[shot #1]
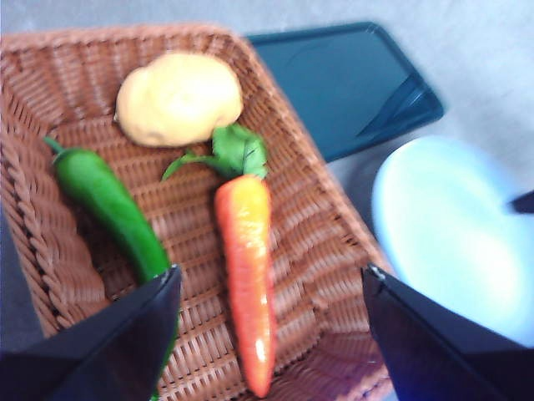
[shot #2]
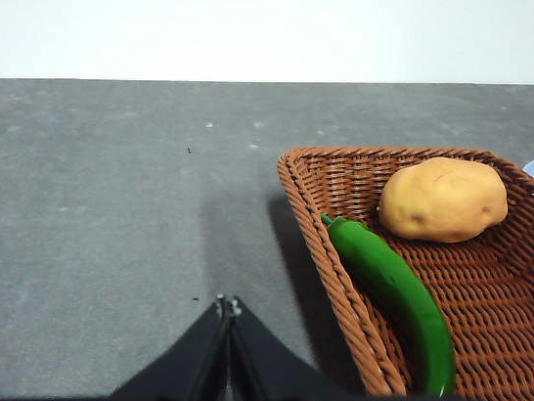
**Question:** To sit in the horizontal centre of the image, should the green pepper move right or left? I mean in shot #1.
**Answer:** Right.

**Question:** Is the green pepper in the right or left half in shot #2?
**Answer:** Right.

